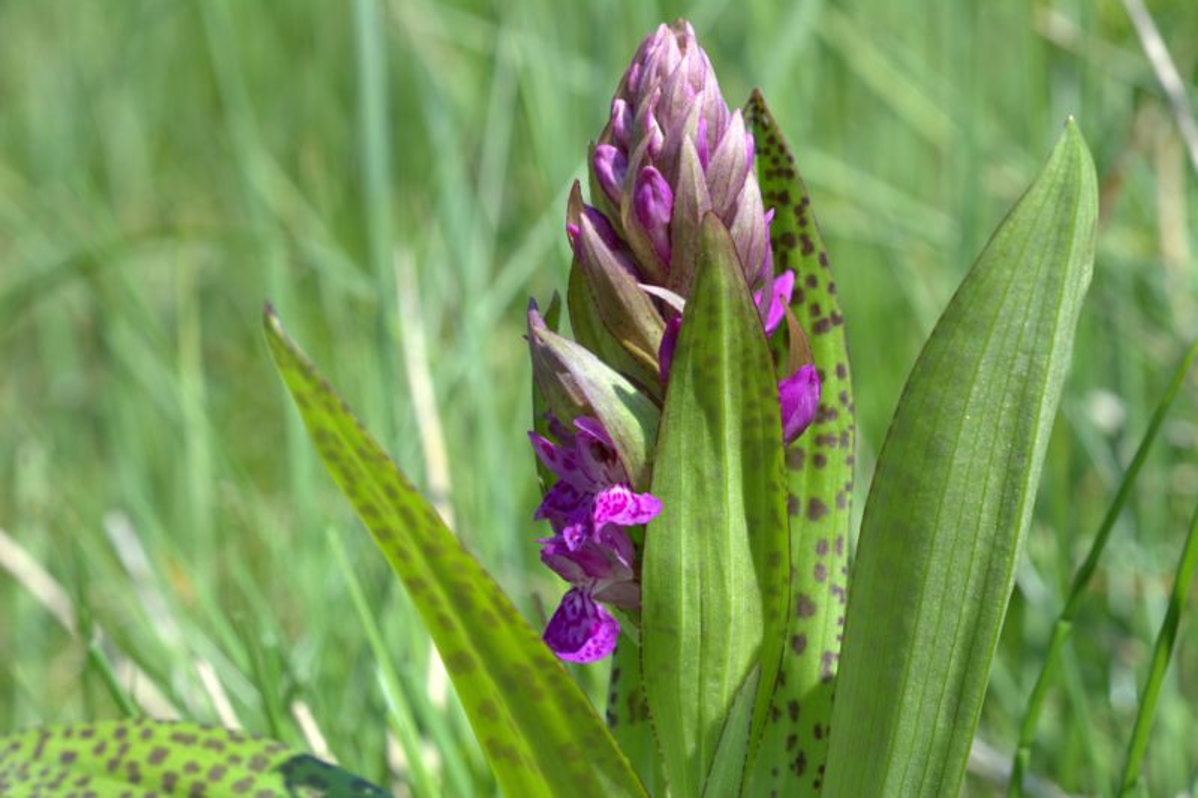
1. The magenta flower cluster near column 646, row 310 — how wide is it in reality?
27mm
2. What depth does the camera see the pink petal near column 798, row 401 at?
189mm
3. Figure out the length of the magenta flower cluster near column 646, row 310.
61mm
